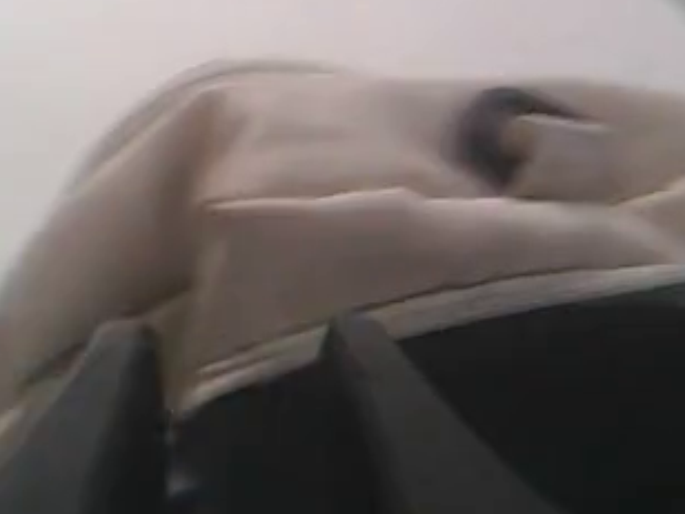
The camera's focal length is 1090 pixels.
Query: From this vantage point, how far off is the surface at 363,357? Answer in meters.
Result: I'd estimate 0.107 meters.
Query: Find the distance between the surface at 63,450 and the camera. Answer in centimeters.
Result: 8.9 centimeters, roughly.
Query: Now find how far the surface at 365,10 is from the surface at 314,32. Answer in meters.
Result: About 0.047 meters.
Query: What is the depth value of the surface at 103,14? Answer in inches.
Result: That's 21.9 inches.
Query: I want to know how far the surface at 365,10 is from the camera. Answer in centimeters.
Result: I'd say 63.9 centimeters.
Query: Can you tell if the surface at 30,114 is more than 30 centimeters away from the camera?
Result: Yes
